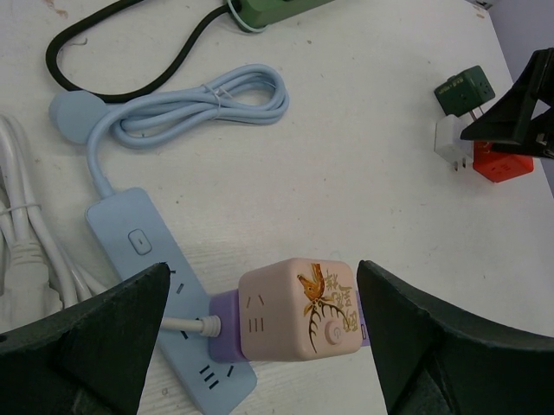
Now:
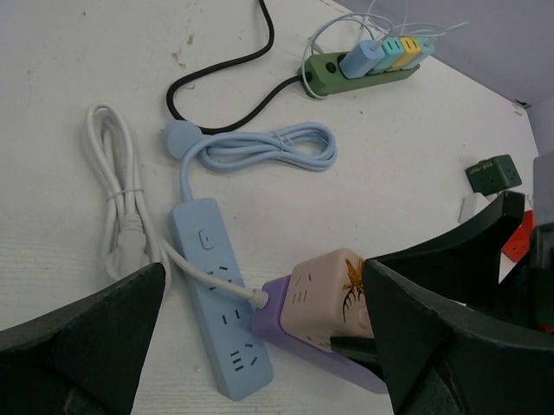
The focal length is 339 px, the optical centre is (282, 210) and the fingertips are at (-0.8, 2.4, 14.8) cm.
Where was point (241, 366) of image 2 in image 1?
[216, 381]
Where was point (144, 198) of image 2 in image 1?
[41, 212]
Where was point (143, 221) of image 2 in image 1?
[43, 245]
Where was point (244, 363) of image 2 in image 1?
[219, 377]
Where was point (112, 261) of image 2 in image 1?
[2, 311]
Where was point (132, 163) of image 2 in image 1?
[17, 168]
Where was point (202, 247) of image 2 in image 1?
[135, 253]
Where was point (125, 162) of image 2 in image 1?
[5, 169]
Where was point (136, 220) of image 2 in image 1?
[31, 249]
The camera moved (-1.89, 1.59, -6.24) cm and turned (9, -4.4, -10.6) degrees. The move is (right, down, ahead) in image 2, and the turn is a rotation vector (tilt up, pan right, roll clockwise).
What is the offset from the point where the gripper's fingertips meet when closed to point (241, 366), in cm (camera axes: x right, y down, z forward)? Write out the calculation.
Match in image 1: (216, 381)
Lens distortion: small
Without the rotation = (216, 381) rotated by (-9, 4.4, 10.6) degrees = (200, 436)
Shift in y = 436 - 366 = 70 px
Pixels from centre = 436 - 210 = 226 px
Depth = (focal length * move down - pixels from centre * move ahead) / shift = (339 * 1.59 - 226 * (-6.24)) / 70 = (539.01 - (-1410.24)) / 70 = 1949.25 / 70 = 27.8 cm
Right of the camera ≈ -3.4 cm
Down from the camera ≈ 13.0 cm
Offset = (right, down, depth) - fingertips = (-3.4, 13.0, 27.8) - (-0.8, 2.4, 14.8) = (-2.6, 10.6, 13.0) cm
If I closed now, would that point be between the fingertips? no
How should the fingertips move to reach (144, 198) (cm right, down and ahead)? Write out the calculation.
Match in image 1: (41, 212)
Lens distortion: small
Without the rotation = (41, 212) rotated by (-9, 4.4, 10.6) degrees = (76, 224)
Shift in x = 76 - 144 = -68 px
Pixels from centre = 76 - 282 = -206 px
Depth = (focal length * move right - pixels from centre * move ahead) / shift = (339 * (-1.89) - (-206) * (-6.24)) / (-68) = (-640.71 - 1285.44) / (-68) = -1926.15 / (-68) = 28.3 cm
Right of the camera = (x - centre x) * depth / focal length = (144 - 282) * 28.3 / 339 = -11.5 cm
Down from the camera = (y - centre y) * depth / focal length = (198 - 210) * 28.3 / 339 = -1.0 cm
Offset = (right, down, depth) - fingertips = (-11.5, -1.0, 28.3) - (-0.8, 2.4, 14.8) = (-10.7, -3.4, 13.5) cm
If I closed now, would that point be between the fingertips? no
